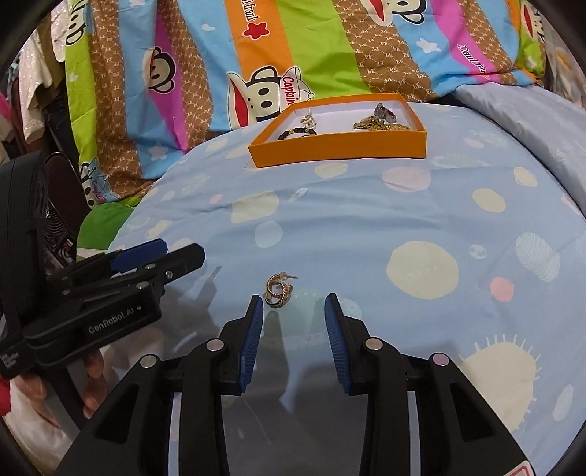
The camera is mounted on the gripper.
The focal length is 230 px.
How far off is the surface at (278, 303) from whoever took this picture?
142 millimeters
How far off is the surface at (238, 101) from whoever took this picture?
468 millimeters
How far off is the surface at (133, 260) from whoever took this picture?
160 millimeters
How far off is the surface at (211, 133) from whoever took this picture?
518 millimeters
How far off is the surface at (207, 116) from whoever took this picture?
506 millimeters
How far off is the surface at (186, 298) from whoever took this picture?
168 millimeters
